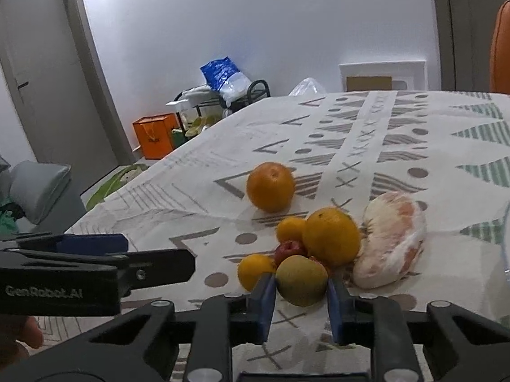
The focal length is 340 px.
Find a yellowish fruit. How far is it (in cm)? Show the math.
Pixel: (330, 236)
Edges: (306, 220), (357, 253)
Apparent size = √((357 - 306)² + (253 - 220)²) = 61 px
Physical size ≈ 3.9 cm
Depth = focal length · physical size / apparent size = 340 · 3.9 / 61 = 21.7 cm
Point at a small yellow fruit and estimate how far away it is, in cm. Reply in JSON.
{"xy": [290, 227], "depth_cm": 23.3}
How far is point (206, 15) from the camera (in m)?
1.797
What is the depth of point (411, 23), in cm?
141.3
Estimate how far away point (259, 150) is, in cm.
39.5
